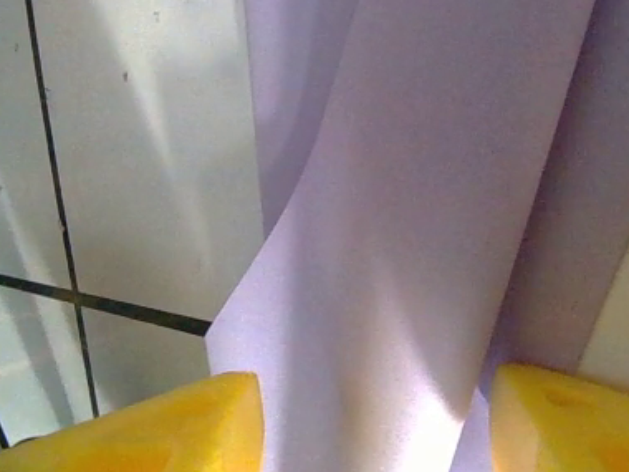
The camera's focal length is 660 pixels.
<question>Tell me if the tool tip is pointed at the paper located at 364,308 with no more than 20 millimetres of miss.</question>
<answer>Yes</answer>
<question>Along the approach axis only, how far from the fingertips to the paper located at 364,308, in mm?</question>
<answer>Approx. 11 millimetres</answer>
